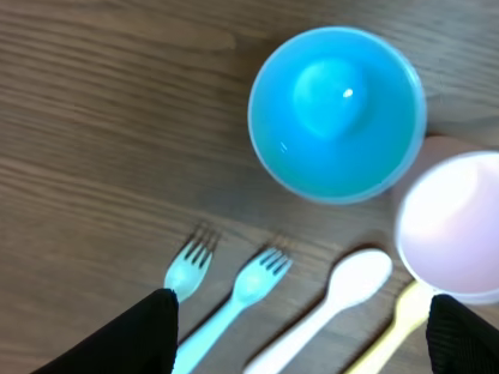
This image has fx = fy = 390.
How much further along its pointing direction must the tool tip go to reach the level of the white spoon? 14.4 cm
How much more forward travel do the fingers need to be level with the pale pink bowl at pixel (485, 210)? 13.0 cm
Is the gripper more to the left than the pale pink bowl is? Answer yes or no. Yes
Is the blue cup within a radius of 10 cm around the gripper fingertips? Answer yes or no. No
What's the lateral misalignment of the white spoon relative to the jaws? Right: 4.2 cm
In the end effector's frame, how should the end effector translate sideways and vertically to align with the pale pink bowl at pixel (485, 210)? Right: 10.9 cm and down: 5.3 cm
